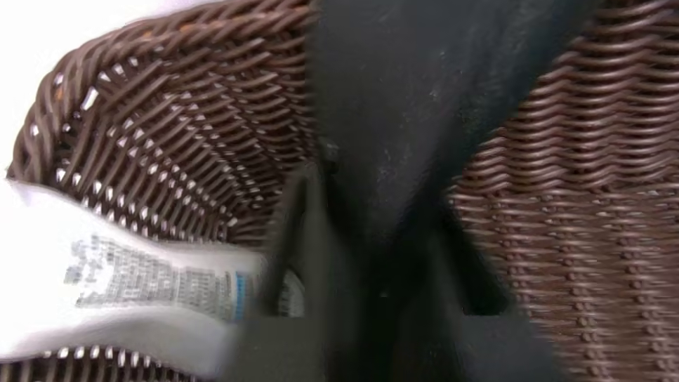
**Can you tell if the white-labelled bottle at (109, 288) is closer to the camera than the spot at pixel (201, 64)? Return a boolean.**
true

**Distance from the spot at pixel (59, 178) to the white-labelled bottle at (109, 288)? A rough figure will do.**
approx. 6cm

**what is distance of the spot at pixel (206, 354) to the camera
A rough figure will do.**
approx. 14cm

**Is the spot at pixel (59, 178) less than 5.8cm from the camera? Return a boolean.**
false

